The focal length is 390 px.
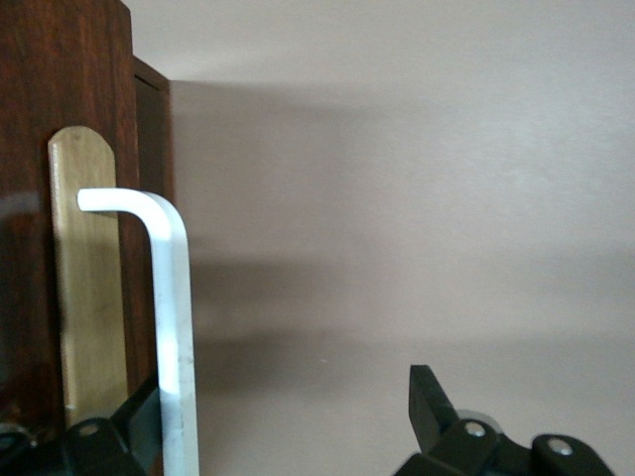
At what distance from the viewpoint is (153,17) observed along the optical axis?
278 mm

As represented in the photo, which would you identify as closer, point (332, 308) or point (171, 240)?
point (171, 240)

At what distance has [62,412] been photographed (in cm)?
12.4

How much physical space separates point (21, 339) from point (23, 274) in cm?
2.0

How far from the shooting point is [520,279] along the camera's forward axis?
252mm

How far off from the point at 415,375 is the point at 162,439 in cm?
9.1

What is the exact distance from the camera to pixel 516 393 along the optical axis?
0.256 metres

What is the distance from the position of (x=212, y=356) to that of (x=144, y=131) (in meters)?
0.165

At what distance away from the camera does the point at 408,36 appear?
254mm

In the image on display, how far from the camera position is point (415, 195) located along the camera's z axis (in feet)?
0.849

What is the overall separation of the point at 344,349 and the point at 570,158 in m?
0.195

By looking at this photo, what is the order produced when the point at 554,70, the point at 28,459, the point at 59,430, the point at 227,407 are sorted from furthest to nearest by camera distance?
the point at 227,407
the point at 554,70
the point at 59,430
the point at 28,459

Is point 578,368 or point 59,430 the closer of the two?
point 59,430

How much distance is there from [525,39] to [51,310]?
0.958 ft

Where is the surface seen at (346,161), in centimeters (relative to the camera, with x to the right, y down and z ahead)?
(1.8, -5.6, 26.4)

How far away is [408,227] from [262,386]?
15.6 cm

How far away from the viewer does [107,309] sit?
139mm

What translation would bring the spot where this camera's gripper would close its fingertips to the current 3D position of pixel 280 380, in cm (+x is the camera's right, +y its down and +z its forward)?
(-1.9, 3.8, 11.5)

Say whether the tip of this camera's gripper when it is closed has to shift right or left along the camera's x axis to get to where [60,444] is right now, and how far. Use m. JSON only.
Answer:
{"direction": "left", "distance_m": 0.059}

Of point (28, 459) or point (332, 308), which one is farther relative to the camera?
point (332, 308)

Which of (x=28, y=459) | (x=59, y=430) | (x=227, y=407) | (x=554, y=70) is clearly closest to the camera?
(x=28, y=459)

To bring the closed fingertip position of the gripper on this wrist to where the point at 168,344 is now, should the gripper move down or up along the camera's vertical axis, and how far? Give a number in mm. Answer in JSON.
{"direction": "up", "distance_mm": 29}

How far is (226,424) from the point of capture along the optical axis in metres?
0.287

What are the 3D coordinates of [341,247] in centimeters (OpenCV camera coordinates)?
(1.5, 0.4, 26.8)

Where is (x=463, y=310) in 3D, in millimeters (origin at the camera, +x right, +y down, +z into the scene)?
(96, 46, 258)

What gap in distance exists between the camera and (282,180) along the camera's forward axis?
0.271 metres

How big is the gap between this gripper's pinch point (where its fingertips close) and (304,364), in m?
0.115
